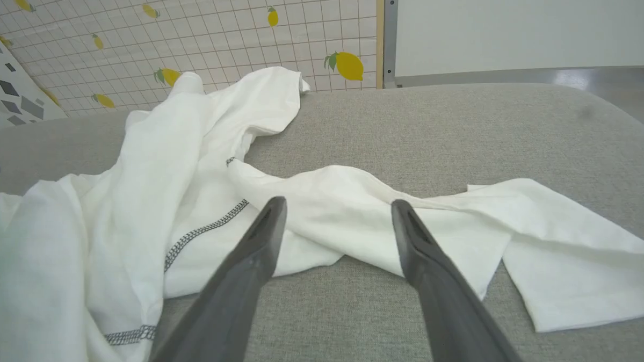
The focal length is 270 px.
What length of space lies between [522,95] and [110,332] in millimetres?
458

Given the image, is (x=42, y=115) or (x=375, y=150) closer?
(x=375, y=150)

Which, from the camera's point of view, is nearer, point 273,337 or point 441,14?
point 273,337

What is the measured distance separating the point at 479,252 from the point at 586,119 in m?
0.24

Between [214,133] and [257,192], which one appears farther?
[214,133]

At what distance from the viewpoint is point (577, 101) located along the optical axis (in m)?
0.30

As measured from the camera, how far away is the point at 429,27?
842mm

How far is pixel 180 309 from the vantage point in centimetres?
16.9

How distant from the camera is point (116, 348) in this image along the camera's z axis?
15.3 centimetres

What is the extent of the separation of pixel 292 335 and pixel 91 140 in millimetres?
371

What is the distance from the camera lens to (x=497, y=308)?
0.15 metres

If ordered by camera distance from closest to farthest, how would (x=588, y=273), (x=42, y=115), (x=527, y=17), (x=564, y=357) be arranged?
(x=564, y=357) → (x=588, y=273) → (x=527, y=17) → (x=42, y=115)

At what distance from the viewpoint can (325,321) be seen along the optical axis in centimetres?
14.9

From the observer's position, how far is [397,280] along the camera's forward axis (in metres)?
0.16

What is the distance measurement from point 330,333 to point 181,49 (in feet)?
3.12

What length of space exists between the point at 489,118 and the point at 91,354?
37.9 centimetres

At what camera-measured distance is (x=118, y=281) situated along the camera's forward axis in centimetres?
16.9

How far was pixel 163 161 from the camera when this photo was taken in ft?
0.73

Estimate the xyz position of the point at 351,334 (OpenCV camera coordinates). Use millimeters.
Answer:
(16, 85, 143)

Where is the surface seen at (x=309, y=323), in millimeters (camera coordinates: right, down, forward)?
(-7, 81, 150)

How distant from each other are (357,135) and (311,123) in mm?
60

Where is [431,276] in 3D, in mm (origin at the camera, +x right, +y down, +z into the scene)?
(30, 26, 71)

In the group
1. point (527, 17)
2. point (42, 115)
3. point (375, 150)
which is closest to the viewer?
point (375, 150)
